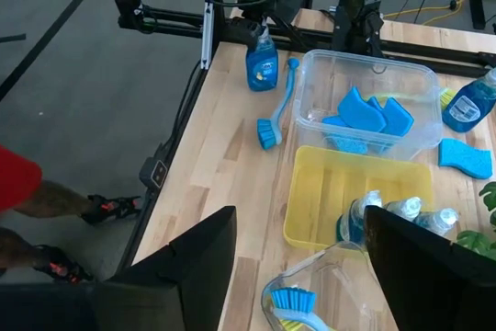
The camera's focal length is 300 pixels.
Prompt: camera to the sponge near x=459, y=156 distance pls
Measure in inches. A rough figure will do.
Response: about 25 inches

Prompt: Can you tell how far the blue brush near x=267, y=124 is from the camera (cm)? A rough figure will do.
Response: about 64 centimeters

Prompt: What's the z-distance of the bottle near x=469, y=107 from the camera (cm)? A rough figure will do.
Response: about 62 centimeters

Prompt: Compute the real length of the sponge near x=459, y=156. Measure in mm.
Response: about 110 millimeters

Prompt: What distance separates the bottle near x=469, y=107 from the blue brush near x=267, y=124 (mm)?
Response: about 425 millimeters

